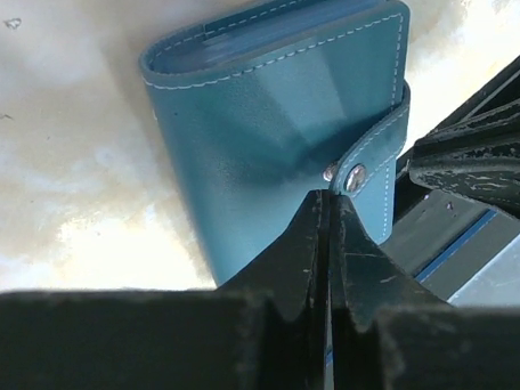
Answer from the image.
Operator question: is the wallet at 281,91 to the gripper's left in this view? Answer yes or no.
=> yes
